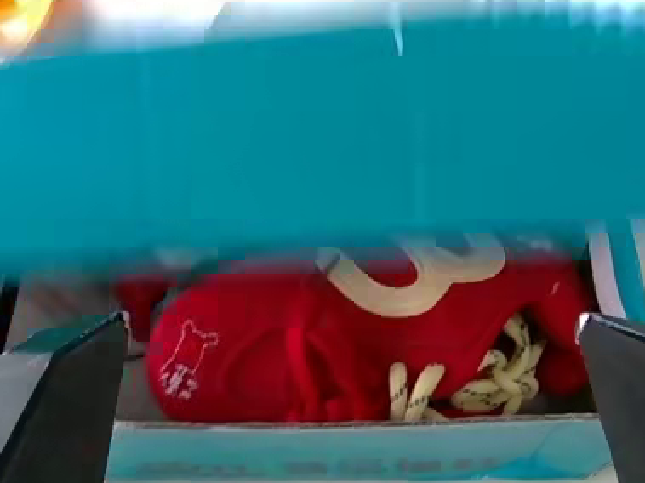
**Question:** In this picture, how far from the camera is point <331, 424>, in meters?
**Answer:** Approx. 0.205m.

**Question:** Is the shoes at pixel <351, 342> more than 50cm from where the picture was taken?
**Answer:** No.

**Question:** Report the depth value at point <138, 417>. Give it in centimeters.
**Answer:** Approx. 26.2cm.

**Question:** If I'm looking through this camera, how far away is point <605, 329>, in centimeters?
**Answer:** Approx. 9.8cm.

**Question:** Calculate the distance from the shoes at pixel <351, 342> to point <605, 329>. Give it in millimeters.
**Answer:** Approx. 121mm.

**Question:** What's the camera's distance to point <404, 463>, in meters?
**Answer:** Approx. 0.235m.

